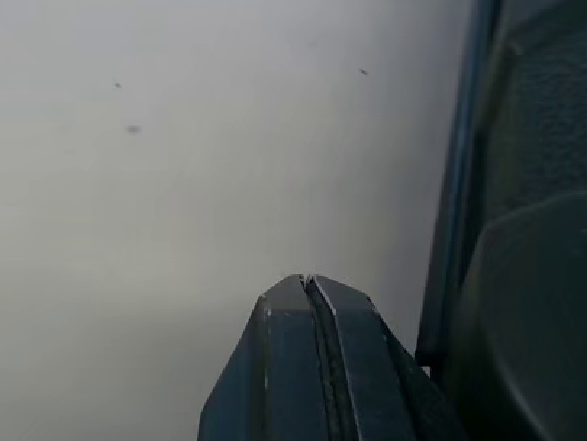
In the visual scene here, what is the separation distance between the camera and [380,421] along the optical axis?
62 mm

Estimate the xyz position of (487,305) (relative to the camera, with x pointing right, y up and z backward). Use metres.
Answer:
(0.022, -0.010, -0.065)

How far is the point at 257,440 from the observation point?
0.195 feet

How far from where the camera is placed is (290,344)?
70 millimetres

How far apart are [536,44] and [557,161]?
0.023 metres

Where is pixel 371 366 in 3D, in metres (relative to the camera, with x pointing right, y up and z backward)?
(0.009, -0.018, -0.068)

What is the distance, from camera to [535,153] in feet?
0.246

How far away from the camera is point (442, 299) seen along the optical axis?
0.089m

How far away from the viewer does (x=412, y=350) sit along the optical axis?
0.293 ft

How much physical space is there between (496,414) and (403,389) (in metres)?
0.011

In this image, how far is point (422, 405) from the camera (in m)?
0.067

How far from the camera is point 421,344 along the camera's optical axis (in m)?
0.088

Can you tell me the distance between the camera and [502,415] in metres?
0.061

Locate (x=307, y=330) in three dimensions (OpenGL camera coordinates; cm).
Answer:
(0.2, -1.4, -7.2)
